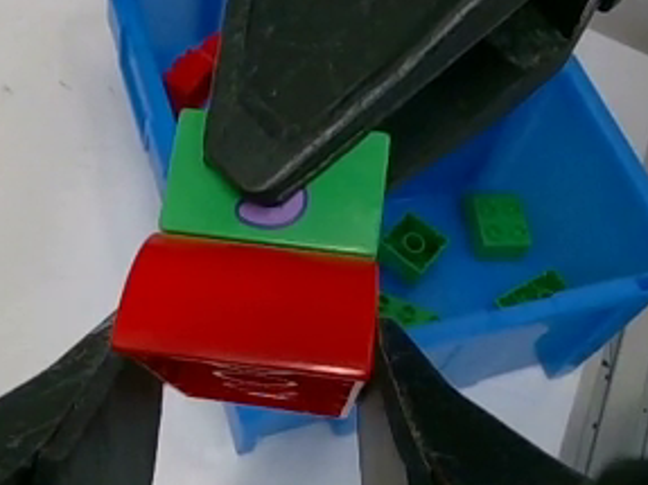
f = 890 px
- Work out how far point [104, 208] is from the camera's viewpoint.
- Approx. 20.7 inches
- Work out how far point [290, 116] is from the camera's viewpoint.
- Approx. 4.9 inches
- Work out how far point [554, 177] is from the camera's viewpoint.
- Approx. 20.9 inches
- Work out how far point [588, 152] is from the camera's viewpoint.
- Approx. 19.6 inches
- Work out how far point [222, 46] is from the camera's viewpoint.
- Approx. 5.1 inches
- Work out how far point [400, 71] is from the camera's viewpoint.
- Approx. 4.9 inches
